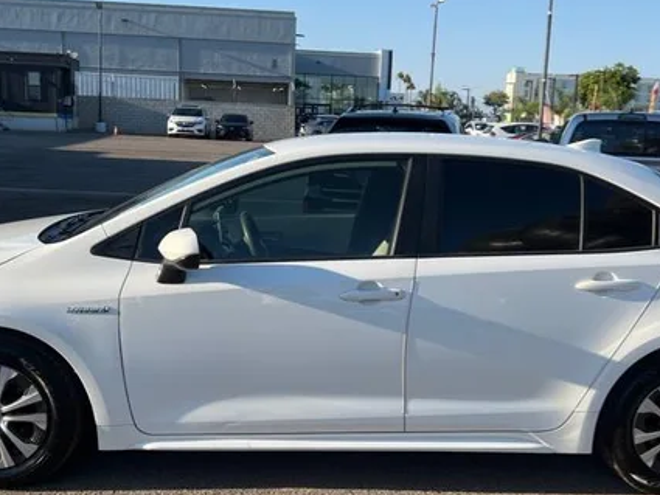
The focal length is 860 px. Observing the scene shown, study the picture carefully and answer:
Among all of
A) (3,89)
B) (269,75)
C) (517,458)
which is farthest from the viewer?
(269,75)

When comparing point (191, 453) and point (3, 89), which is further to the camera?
point (3, 89)

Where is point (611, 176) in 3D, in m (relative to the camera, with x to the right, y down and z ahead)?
(1.29, -0.33, 3.94)

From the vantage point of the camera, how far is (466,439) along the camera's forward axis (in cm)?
382

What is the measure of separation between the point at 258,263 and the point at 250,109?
5128 centimetres

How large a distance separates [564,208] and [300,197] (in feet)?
3.98

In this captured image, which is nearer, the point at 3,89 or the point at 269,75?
the point at 3,89

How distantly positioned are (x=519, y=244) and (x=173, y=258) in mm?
1525

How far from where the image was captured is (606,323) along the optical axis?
3.75 metres

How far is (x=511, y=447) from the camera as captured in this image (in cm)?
383

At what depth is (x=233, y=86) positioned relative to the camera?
61.4 m

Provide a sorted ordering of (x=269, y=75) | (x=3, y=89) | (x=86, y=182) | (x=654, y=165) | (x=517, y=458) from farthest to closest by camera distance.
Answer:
1. (x=269, y=75)
2. (x=3, y=89)
3. (x=86, y=182)
4. (x=654, y=165)
5. (x=517, y=458)

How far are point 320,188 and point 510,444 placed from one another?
1454mm

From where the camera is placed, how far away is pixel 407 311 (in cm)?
368

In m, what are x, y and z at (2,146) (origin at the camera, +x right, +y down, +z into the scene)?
(-12.16, -3.73, 32.14)

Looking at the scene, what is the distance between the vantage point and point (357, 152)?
3.92m

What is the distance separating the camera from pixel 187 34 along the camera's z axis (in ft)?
202

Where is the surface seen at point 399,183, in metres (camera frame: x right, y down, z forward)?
(0.32, -0.29, 3.89)

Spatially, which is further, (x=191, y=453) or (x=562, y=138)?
(x=562, y=138)

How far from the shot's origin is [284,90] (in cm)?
6163

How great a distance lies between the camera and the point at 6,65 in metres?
46.8

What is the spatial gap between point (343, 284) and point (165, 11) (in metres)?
61.0

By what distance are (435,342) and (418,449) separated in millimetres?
522
